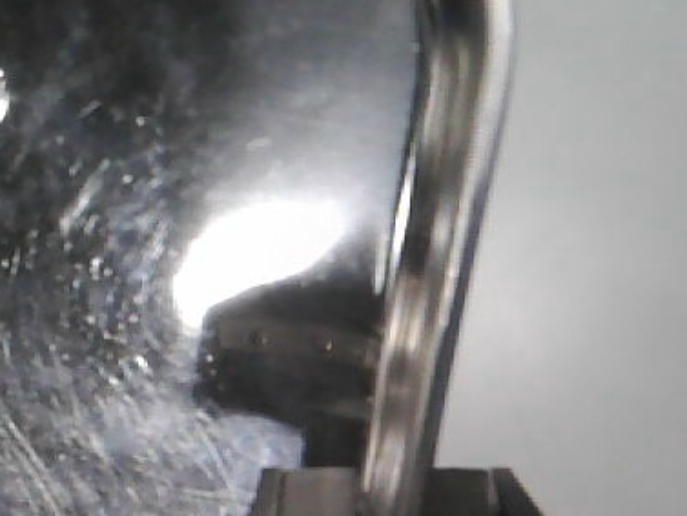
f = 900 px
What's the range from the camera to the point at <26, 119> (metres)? It's 0.153 m away.
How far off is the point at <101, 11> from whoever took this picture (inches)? Close to 5.9 in.
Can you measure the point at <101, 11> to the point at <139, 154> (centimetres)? 2.3 cm or so.
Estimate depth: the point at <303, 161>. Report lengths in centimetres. 14.8 cm or so.
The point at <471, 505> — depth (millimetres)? I'd say 103 mm.
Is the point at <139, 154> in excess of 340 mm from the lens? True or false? False
